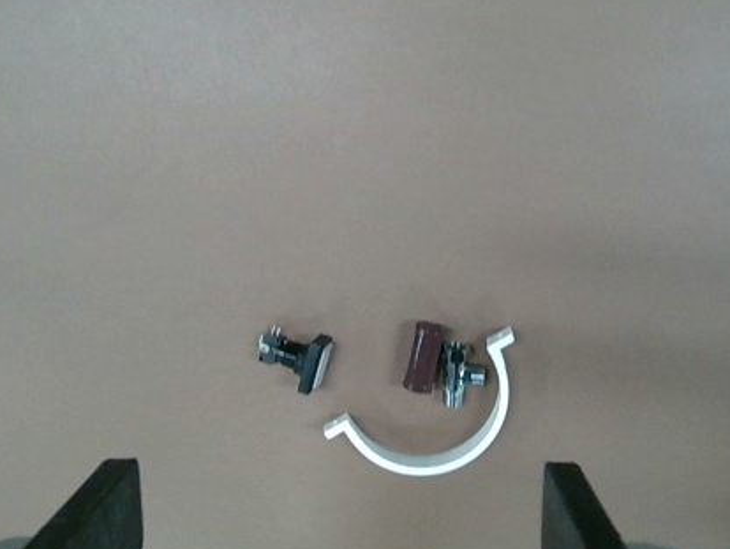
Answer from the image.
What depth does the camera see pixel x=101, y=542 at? 13.6 centimeters.
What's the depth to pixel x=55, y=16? 60.2 centimeters.
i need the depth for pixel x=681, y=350 62.7 centimeters.
